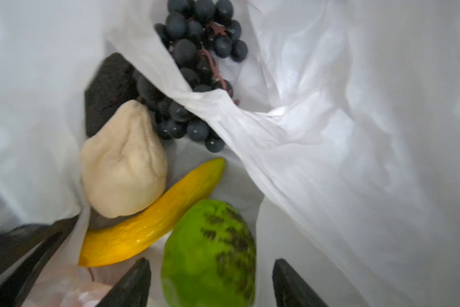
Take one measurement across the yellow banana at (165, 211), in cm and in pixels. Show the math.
Actual size: about 13.6 cm
Edges: (79, 261), (219, 181)
Size in pixels = sqrt((219 - 79)^2 + (261 - 181)^2) = 161 px
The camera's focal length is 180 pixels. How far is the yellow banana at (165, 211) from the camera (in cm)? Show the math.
Depth = focal length * actual size / size in pixels = 180 * 13.6 / 161 = 15.2 cm
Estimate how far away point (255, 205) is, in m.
0.165
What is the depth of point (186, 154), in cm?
18.6
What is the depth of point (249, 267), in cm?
12.6
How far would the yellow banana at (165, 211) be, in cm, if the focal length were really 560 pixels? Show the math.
Depth = focal length * actual size / size in pixels = 560 * 13.6 / 161 = 47.3 cm
